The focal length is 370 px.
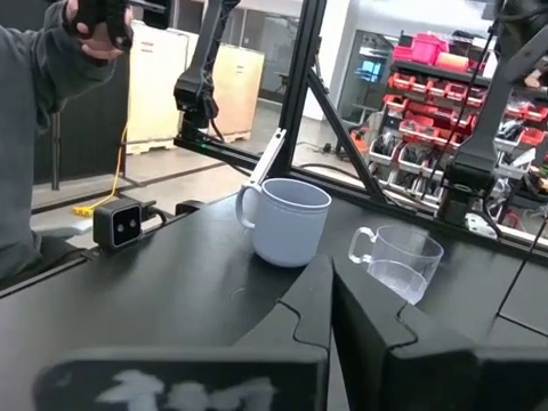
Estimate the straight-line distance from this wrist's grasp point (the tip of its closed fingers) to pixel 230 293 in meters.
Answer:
0.301

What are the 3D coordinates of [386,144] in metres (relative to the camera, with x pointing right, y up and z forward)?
(0.671, 0.362, 2.188)

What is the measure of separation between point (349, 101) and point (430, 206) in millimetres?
4098

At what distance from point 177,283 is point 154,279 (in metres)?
0.024

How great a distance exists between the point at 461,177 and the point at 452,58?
1.571m

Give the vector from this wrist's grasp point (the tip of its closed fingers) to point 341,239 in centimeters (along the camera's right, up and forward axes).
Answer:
(8.9, -3.2, 46.2)

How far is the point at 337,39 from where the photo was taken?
438.0 centimetres

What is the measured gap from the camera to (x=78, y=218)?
7.230ft

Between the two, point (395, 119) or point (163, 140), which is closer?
point (395, 119)

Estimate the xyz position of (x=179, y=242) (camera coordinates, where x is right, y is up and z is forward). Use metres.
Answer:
(-0.116, -0.046, 0.470)

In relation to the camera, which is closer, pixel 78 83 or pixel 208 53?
pixel 78 83

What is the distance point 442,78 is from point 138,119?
226.3 centimetres

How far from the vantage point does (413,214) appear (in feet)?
2.275

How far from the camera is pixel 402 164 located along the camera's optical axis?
2.085 m

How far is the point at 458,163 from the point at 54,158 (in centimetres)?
250.4

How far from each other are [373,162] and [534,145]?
2.754ft

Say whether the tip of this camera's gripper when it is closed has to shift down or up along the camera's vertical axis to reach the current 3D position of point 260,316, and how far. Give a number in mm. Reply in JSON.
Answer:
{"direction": "down", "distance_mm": 90}

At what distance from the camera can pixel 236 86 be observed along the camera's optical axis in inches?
140.86

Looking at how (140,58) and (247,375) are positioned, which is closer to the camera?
(247,375)

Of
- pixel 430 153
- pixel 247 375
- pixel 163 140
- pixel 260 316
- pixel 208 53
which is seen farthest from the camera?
pixel 163 140

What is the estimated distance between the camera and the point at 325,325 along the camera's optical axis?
6.5 centimetres

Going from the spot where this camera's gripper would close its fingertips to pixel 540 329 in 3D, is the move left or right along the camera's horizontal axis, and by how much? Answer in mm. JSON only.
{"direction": "right", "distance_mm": 309}

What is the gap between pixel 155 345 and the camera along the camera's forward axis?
12.17 inches

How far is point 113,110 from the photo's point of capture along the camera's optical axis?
106.47 inches

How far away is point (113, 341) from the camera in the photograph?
1.005 feet

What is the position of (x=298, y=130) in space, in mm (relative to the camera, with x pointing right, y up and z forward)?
(52, 156, 779)

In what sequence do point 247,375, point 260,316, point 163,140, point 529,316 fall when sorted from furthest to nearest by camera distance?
point 163,140, point 529,316, point 260,316, point 247,375
